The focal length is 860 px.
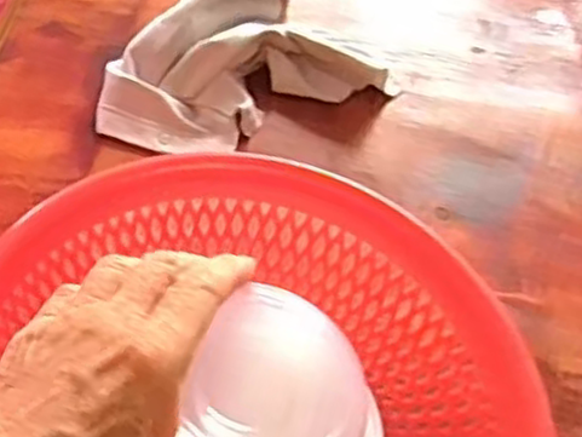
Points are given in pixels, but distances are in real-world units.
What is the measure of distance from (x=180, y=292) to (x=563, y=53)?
44.4cm

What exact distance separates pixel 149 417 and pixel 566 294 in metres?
0.329

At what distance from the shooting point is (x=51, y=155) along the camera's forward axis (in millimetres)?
547

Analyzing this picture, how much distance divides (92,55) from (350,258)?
26.3 cm

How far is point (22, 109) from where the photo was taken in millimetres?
566

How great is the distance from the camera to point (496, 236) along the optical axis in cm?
56.3

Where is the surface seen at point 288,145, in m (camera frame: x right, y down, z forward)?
(-0.004, -0.049, 0.583)

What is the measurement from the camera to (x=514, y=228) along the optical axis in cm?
56.9

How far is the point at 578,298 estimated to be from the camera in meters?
0.545

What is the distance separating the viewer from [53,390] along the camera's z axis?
0.278 m

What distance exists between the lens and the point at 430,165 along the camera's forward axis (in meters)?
0.586

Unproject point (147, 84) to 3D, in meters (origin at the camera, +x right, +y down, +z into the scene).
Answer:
(-0.097, -0.090, 0.565)

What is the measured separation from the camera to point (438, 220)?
0.564 meters

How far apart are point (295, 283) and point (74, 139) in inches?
7.29

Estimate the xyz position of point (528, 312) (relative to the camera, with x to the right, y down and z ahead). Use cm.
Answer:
(13.0, 5.2, 53.6)

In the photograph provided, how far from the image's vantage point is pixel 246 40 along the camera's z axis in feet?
1.891
